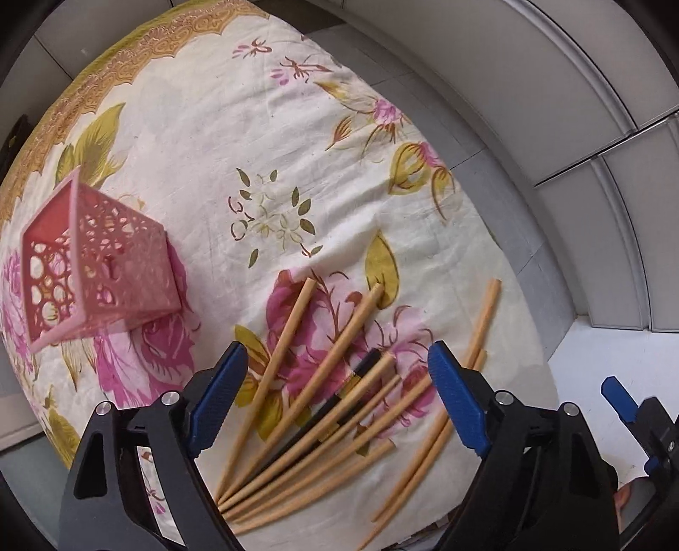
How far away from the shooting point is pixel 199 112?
6.88 inches

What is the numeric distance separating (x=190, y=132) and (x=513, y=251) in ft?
2.17

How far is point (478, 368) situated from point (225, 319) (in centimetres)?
19.0

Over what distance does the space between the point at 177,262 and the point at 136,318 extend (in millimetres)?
54

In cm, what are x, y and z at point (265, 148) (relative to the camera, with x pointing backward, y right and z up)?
(-17.8, -5.6, 9.8)

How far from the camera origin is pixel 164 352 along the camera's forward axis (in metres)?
0.16

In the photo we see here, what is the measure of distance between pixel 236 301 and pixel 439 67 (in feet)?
2.16

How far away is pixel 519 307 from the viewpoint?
0.18 metres

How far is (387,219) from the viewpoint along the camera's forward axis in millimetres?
179

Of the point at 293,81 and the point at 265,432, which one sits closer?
the point at 265,432

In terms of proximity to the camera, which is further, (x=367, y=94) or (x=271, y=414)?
(x=367, y=94)

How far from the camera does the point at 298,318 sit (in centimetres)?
16.7

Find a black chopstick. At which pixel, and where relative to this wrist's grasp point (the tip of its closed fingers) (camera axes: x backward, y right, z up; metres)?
(361, 373), offset (-0.037, 0.015, -0.030)

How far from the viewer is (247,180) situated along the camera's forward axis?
175 mm

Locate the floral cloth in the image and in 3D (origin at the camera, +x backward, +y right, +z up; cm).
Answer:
[204, 148], at (-17.4, -11.0, 10.4)

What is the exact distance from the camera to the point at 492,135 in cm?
48.1

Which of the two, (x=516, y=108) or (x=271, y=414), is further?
(x=516, y=108)

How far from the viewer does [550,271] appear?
1.784 ft

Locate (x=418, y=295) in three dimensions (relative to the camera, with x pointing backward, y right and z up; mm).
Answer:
(-177, 55, -13)

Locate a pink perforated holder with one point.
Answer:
(98,259)
